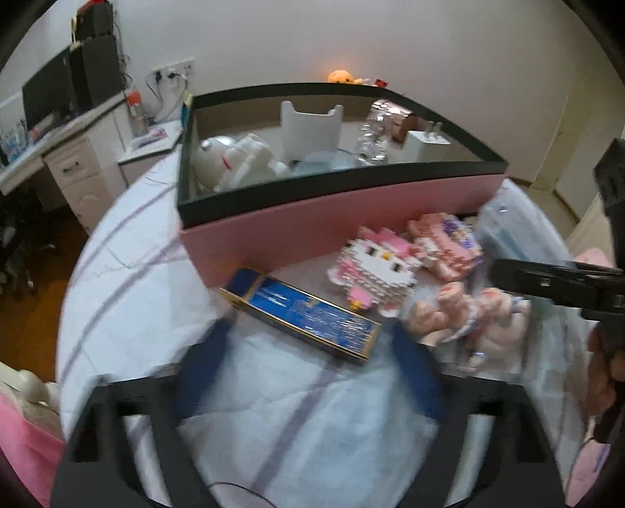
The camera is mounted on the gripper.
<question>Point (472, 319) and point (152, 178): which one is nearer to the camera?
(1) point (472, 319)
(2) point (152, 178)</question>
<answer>1</answer>
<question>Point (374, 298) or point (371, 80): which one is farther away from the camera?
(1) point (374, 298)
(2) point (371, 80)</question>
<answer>2</answer>
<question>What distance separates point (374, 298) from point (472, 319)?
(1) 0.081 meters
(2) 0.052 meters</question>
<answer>2</answer>
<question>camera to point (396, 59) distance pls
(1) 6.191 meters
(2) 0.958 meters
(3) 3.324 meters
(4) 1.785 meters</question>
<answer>2</answer>
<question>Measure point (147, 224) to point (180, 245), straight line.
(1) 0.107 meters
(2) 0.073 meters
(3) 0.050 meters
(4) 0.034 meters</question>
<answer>3</answer>
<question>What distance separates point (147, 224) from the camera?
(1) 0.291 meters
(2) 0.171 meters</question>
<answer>2</answer>
